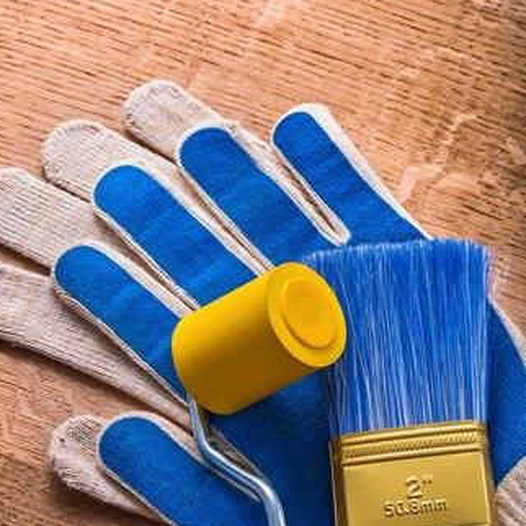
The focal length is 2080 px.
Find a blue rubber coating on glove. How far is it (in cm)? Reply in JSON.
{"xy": [247, 430], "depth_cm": 69.6}
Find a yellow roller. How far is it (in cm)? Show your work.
Location: (258, 338)
Endpoints: (180, 379), (335, 298)
Size in pixels = √((335 − 180)² + (379 − 298)²) = 175 px
Real size ≈ 5.6 cm
Distance = focal length × real size / size in pixels = 2080 × 5.6 / 175 = 66.6 cm
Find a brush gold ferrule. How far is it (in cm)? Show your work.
Location: (414, 492)
Endpoints: (335, 503), (492, 479)
Size in pixels = √((492 − 335)² + (503 − 479)²) = 159 px
Real size ≈ 5.0 cm
Distance = focal length × real size / size in pixels = 2080 × 5.0 / 159 = 65.4 cm
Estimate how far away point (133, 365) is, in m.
0.710
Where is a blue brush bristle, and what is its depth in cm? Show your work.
Location: (409, 334)
Endpoints: (392, 427), (425, 240)
Size in pixels = √((425 − 392)² + (427 − 240)²) = 190 px
Real size ≈ 6.1 cm
Distance = focal length × real size / size in pixels = 2080 × 6.1 / 190 = 66.8 cm
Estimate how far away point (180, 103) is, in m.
0.735
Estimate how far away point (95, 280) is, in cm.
71.0
